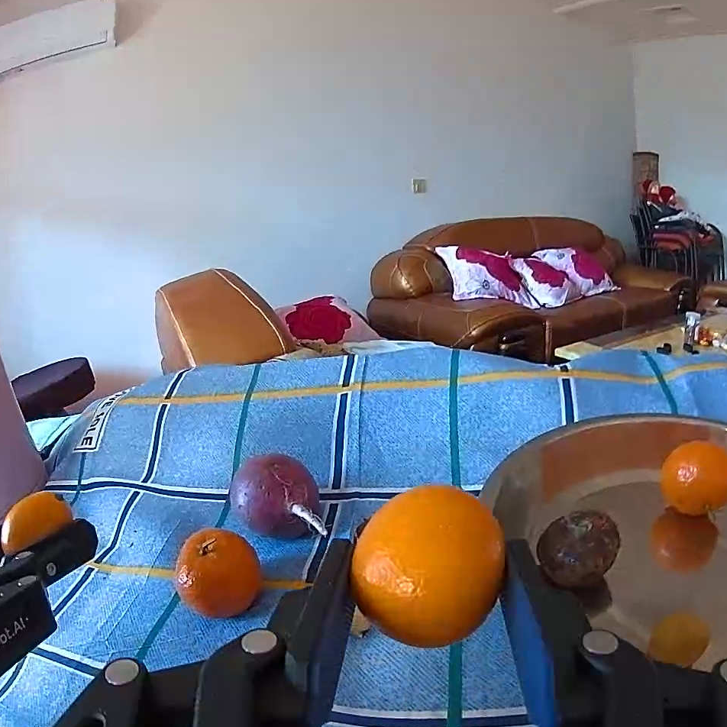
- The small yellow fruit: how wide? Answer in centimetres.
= 3.5
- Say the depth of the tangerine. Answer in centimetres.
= 23.5
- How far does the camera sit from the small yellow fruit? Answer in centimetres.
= 9.9
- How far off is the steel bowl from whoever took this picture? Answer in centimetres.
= 28.5
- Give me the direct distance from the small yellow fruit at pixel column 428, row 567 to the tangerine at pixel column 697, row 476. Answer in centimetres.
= 20.6
